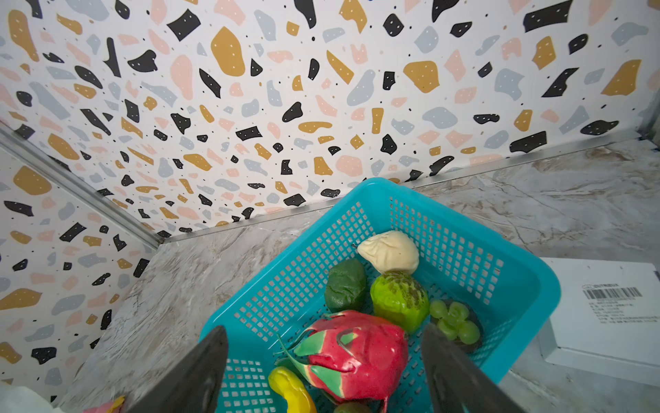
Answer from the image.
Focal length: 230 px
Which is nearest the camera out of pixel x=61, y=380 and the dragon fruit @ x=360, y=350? the dragon fruit @ x=360, y=350
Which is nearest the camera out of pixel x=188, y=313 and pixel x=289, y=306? pixel x=289, y=306
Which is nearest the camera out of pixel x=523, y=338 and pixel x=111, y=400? pixel x=523, y=338
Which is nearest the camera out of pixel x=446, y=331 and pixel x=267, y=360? pixel x=446, y=331
